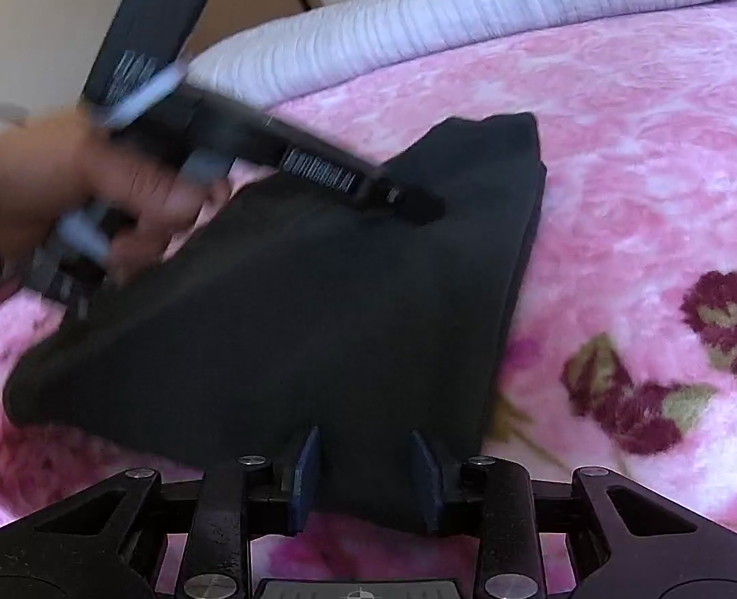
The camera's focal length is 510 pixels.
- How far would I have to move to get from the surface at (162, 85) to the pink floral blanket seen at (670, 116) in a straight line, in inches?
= 13.0
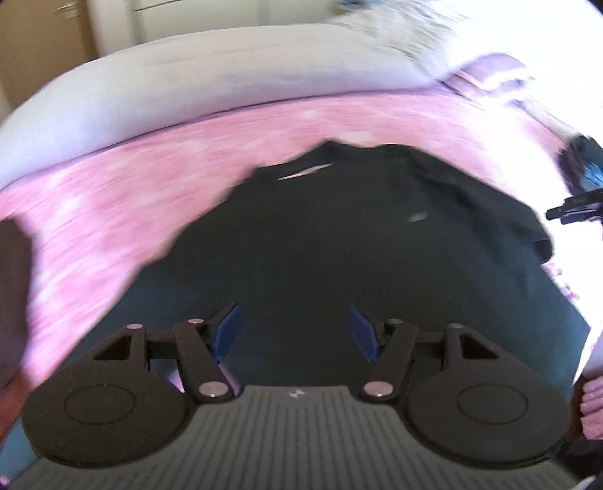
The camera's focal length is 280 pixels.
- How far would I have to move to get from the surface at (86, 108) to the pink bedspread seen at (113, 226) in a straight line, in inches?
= 15.6
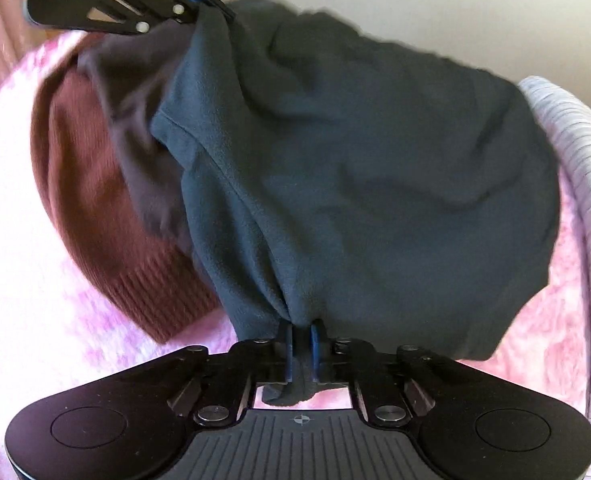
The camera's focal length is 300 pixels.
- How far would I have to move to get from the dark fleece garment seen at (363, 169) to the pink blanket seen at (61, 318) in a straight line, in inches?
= 8.9
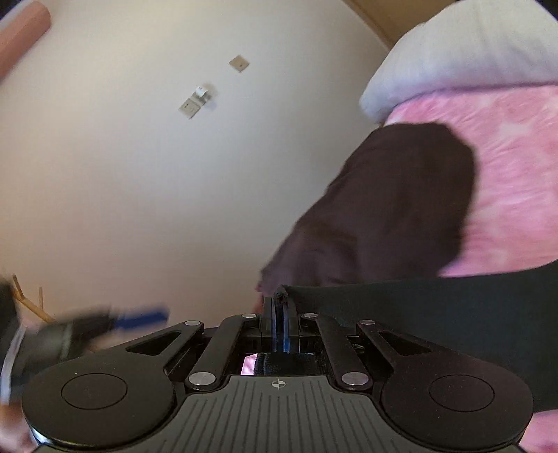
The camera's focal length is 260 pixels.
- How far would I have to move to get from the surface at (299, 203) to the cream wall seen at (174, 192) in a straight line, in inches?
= 23.4
